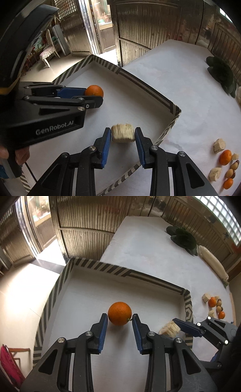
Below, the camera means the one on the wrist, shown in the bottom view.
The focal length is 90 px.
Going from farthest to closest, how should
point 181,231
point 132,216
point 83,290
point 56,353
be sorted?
point 132,216
point 181,231
point 83,290
point 56,353

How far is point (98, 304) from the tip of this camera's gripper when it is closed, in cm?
3.7

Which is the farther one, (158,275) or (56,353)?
(158,275)

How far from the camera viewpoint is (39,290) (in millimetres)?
868

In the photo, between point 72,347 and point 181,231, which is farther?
point 181,231

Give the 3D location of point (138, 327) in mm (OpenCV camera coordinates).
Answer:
(19, 33, 88)

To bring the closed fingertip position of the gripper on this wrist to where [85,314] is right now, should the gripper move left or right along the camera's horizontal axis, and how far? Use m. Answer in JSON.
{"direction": "left", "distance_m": 0.049}

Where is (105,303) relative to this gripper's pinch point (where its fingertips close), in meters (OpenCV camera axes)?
(-0.021, -0.022, 0.010)

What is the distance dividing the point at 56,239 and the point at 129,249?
1957mm

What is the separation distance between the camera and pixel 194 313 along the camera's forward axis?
0.164 m

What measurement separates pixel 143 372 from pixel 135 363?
2.2 cm

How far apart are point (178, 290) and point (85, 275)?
0.168 m

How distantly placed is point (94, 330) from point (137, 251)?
0.201 meters

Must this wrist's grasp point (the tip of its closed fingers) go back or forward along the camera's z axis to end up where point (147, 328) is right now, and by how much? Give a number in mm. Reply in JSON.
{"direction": "back", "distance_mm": 45}

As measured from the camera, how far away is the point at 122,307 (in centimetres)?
11.1

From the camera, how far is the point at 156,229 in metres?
0.303

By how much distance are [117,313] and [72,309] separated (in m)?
0.072

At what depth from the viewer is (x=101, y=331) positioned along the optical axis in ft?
0.267

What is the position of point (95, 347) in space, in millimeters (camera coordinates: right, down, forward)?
(-20, 42, 65)

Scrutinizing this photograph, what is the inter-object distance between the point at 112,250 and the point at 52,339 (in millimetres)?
225

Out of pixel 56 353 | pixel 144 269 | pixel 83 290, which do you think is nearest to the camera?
pixel 56 353

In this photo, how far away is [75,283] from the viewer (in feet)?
0.470

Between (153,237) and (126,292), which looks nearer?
(126,292)

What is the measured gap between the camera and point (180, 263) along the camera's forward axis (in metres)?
0.228

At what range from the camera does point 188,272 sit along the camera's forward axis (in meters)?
0.219

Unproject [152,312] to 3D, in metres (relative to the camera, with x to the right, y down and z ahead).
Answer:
(0.055, 0.030, 0.146)

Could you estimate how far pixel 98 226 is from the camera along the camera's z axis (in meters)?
0.544
